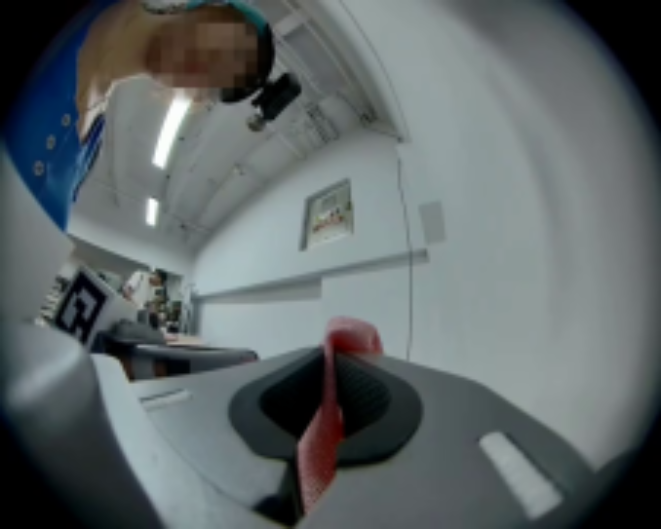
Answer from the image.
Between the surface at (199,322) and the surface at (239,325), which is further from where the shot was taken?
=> It's the surface at (199,322).
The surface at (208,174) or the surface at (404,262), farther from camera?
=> The surface at (208,174).
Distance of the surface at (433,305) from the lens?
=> Depth: 0.62 m.
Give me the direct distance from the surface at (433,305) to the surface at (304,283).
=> 0.92 m
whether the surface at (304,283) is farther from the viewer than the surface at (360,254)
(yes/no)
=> Yes.
